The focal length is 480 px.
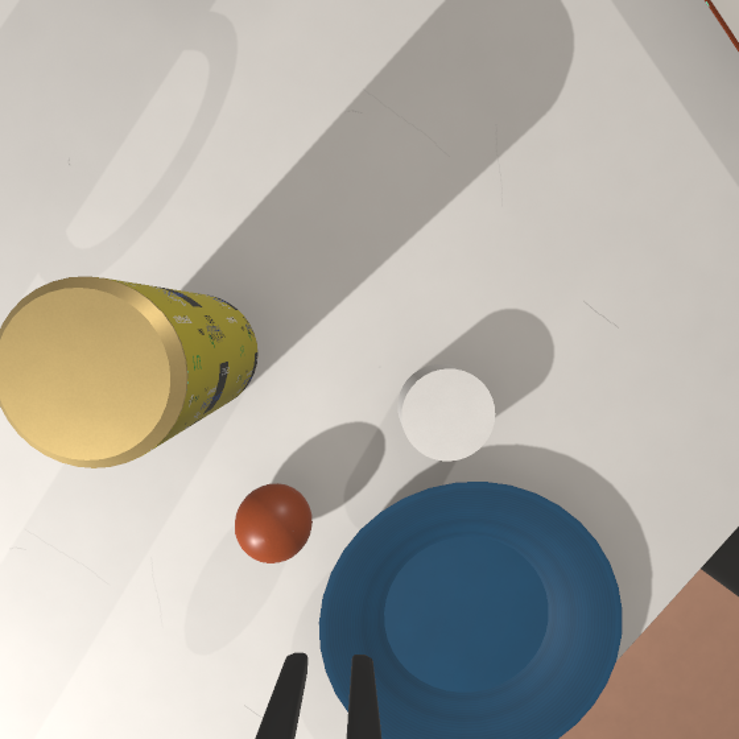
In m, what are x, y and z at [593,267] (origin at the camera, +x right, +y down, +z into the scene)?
(0.130, -0.060, 0.281)

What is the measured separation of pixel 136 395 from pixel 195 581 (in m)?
0.184

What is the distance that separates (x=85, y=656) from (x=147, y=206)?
10.91 inches

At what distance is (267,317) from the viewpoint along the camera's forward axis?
0.921ft

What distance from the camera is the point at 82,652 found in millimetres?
300

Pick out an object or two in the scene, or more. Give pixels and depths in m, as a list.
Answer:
- cylinder (446, 412): 0.259 m
- plate (474, 615): 0.297 m
- can (118, 367): 0.161 m
- ball (273, 523): 0.251 m

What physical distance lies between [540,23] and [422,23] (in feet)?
0.214

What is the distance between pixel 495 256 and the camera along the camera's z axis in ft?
0.916

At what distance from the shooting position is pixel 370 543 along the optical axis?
280 millimetres

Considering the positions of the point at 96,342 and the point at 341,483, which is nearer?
the point at 96,342

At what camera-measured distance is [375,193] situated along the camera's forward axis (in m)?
0.275

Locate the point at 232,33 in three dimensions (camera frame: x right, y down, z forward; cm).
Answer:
(-7.5, -18.4, 26.5)

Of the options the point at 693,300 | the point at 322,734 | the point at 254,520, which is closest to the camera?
the point at 254,520

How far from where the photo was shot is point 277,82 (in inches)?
10.54

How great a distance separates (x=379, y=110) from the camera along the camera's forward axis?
27.0 cm

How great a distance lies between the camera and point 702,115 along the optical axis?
0.273 metres

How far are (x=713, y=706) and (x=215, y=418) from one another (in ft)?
5.750

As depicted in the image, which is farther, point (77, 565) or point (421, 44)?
point (77, 565)
